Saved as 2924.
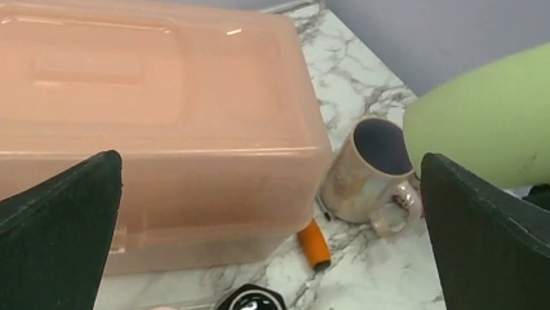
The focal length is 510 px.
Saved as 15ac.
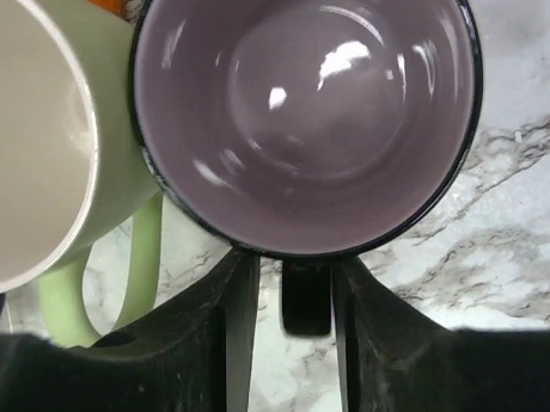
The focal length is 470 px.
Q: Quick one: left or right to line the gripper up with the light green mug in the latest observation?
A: left
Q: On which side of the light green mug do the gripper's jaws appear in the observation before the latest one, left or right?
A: left
